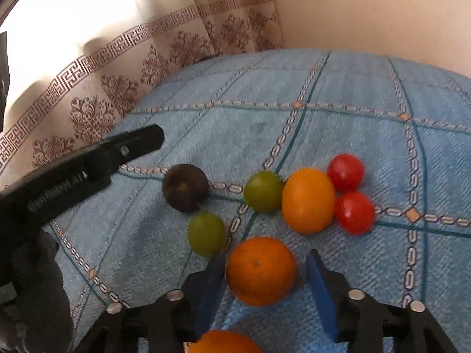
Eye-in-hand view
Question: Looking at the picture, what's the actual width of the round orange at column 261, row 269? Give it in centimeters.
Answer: 3.6

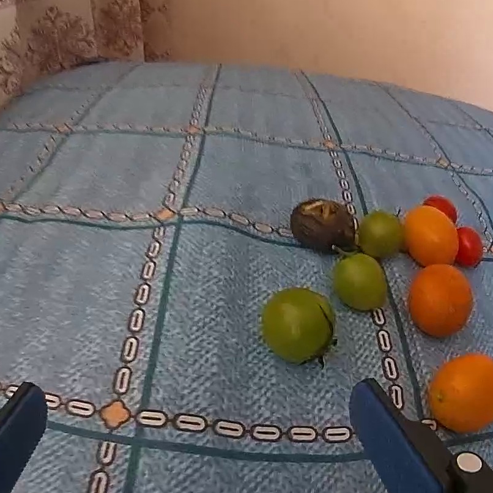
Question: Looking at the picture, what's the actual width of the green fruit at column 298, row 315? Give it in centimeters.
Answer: 3.1

